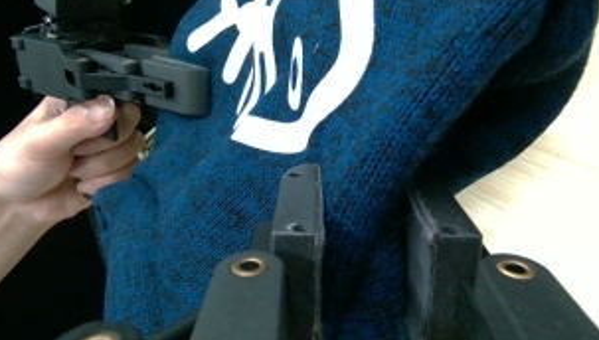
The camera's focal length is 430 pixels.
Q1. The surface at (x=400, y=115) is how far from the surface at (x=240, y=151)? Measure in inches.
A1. 3.3 in

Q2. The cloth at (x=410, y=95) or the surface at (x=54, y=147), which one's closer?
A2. the cloth at (x=410, y=95)

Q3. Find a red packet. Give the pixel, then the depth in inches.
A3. can't see any red packet

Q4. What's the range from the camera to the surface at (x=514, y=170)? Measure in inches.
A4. 13.2 in

